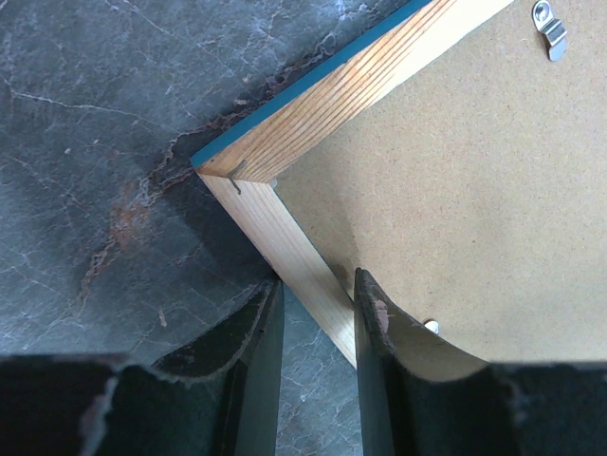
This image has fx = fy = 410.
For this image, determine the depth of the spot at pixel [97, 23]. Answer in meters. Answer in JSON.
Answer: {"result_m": 0.112}
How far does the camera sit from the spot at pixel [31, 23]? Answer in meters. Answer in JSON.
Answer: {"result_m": 0.108}
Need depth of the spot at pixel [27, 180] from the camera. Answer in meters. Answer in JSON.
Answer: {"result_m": 0.119}
